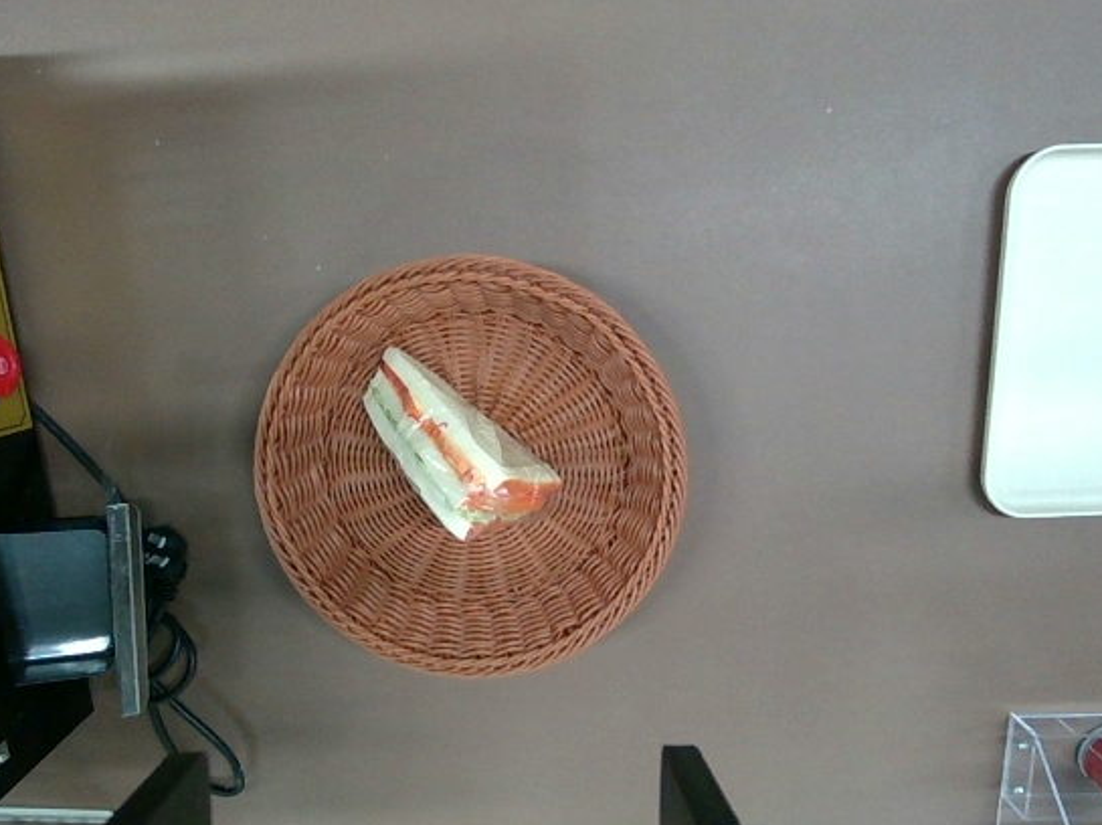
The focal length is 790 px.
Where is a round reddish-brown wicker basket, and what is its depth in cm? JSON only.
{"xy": [542, 559], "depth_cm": 58.6}
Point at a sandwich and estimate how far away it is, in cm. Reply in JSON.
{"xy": [455, 443], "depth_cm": 47.6}
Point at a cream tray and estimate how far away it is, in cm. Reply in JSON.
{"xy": [1088, 356], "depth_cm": 56.4}
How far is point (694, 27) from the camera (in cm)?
52.4
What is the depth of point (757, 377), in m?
0.570
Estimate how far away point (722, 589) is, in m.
0.603
